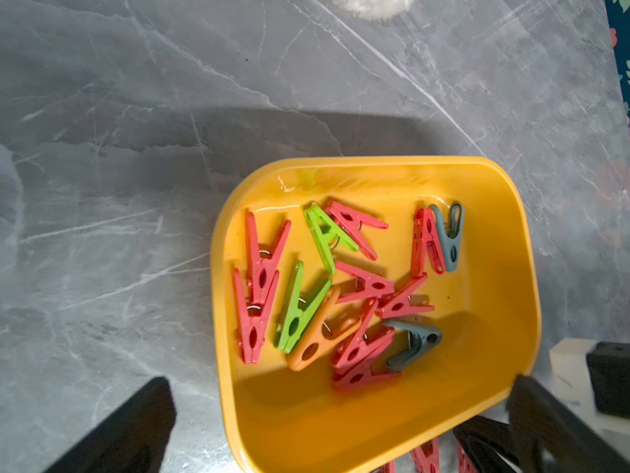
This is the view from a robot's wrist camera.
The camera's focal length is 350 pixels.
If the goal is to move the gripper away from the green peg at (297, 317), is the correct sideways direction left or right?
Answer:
right
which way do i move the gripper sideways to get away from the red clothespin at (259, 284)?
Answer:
right
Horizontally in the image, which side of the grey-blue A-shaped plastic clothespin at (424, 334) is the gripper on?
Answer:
left
